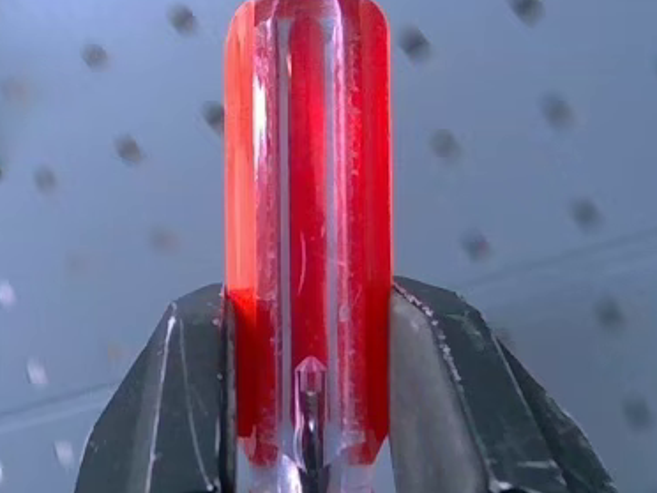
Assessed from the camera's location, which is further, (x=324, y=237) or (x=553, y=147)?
(x=553, y=147)

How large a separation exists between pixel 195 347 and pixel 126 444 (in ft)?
0.05

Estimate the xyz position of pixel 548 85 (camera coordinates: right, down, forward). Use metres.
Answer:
(0.046, -0.034, 0.152)

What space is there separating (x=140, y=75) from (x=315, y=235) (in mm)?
89

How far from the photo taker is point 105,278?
17.0 centimetres

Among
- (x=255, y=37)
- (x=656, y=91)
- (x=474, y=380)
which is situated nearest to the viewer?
(x=474, y=380)

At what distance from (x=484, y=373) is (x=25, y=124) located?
13.5cm

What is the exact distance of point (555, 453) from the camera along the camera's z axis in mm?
68

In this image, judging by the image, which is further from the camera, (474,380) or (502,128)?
(502,128)

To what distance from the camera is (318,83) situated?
9.3cm

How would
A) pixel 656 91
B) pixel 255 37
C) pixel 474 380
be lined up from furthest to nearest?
pixel 656 91 → pixel 255 37 → pixel 474 380

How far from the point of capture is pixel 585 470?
0.07m

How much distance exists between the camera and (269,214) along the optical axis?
0.09 m

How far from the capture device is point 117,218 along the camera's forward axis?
0.17 meters

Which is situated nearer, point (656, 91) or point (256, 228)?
point (256, 228)

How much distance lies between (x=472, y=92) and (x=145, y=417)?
111 mm

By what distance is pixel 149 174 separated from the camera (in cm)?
16.4

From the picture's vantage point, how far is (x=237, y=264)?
0.10 meters

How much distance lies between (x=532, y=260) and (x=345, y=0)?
86 millimetres

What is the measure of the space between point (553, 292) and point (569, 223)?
0.02 meters

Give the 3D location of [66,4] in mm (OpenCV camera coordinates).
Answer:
(-62, -58, 160)

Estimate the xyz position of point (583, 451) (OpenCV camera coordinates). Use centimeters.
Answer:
(2.4, 2.0, 6.9)

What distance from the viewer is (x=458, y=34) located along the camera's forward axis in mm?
152
